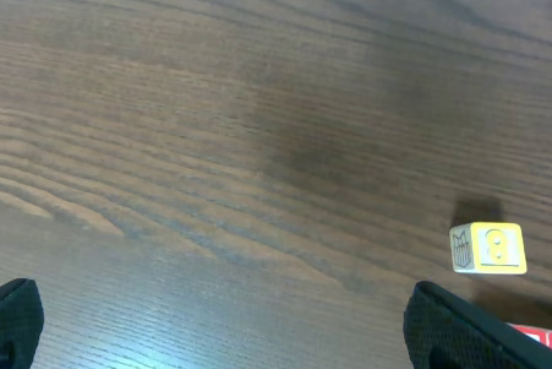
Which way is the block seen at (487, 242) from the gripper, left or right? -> Right.
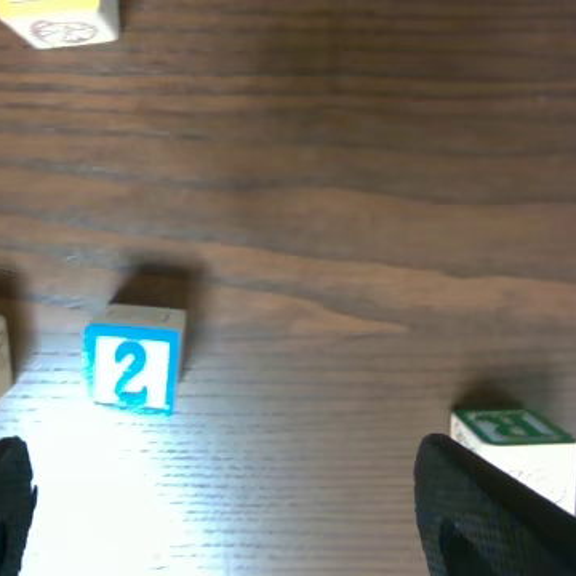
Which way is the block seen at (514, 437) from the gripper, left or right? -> Right.
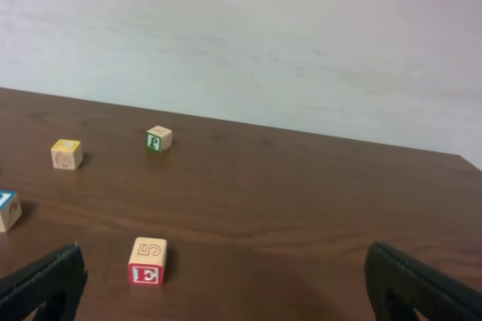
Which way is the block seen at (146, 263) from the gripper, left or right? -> Left.
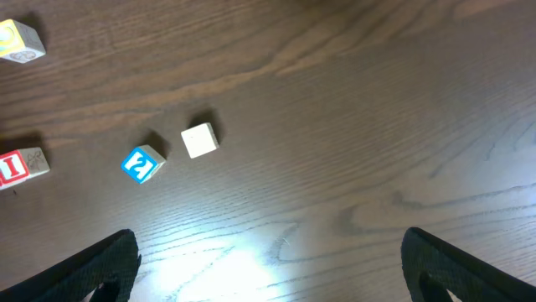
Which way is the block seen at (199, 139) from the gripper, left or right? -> Left.
